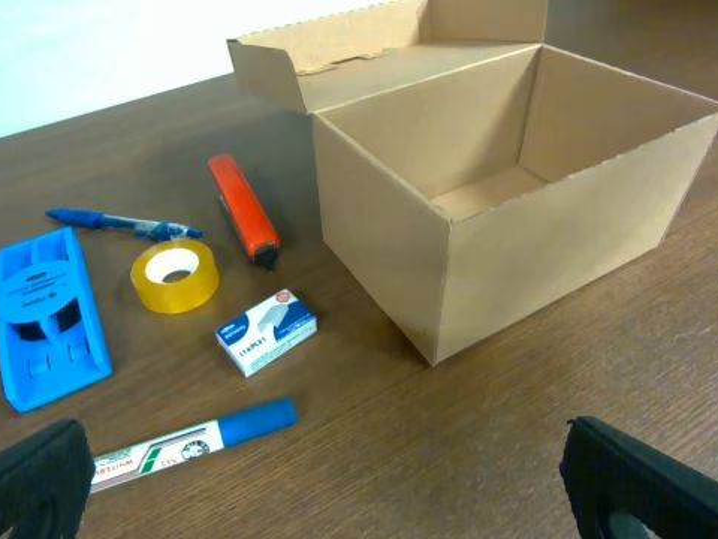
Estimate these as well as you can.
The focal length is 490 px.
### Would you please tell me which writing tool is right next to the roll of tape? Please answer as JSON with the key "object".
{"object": "blue pen"}

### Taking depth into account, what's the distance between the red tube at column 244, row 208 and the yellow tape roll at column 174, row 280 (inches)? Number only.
2.7

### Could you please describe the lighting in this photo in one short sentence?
The scene is well lit, with a very bright area at the top left.

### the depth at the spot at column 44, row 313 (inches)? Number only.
10.9

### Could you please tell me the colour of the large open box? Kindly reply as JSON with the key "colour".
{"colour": "brown"}

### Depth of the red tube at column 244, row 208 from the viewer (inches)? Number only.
13.1

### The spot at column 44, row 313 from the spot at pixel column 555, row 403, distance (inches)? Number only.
11.5

